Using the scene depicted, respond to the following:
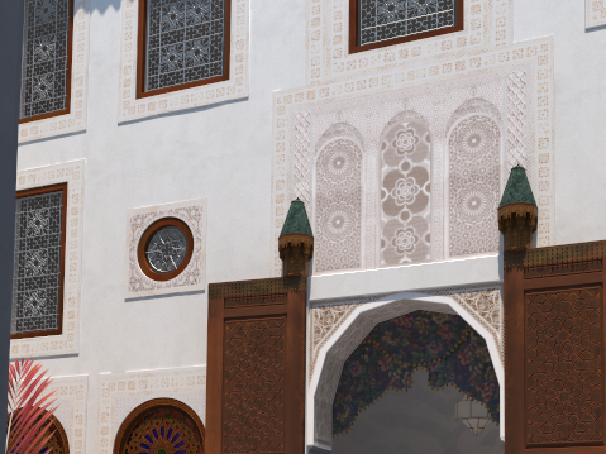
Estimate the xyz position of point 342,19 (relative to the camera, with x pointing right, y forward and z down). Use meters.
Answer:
(0.21, 6.56, -1.12)

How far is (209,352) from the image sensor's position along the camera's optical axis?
6182 mm

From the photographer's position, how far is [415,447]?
8.04 meters

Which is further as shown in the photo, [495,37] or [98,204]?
[98,204]

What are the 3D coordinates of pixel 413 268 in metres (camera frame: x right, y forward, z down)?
(0.58, 5.94, 0.22)

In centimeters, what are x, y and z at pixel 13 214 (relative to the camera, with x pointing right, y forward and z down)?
(-29, 112, -1)

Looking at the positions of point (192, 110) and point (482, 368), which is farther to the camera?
point (192, 110)

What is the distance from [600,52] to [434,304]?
1.46m

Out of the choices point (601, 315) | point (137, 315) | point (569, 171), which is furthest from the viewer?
point (137, 315)

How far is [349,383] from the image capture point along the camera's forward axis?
20.4ft

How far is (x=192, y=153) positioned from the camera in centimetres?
674

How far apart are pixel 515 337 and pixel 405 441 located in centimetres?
274

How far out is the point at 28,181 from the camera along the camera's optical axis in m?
7.20

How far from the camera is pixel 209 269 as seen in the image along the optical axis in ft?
21.2

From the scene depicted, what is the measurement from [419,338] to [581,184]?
1.15 meters

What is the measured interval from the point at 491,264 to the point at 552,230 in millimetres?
332

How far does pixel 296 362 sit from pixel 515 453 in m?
1.29

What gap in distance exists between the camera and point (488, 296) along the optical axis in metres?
5.74

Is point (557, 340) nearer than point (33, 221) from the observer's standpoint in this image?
Yes

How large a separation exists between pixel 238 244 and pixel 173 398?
96 centimetres

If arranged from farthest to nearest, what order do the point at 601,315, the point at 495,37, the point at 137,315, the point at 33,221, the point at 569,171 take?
the point at 33,221 → the point at 137,315 → the point at 495,37 → the point at 569,171 → the point at 601,315

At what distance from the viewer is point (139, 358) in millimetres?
6498

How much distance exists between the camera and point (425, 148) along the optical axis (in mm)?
6126
